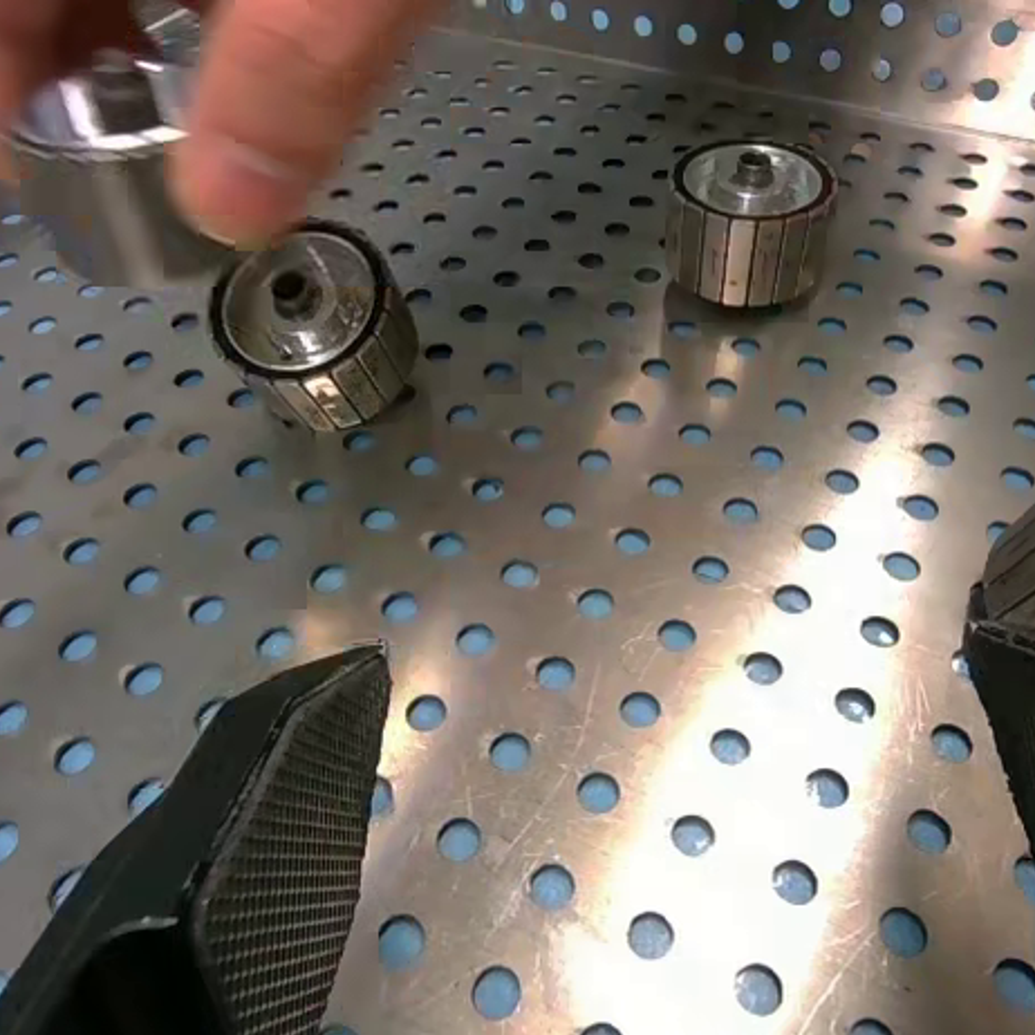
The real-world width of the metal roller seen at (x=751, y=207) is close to 3.9 cm.
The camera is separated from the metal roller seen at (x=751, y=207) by 21.2 cm.
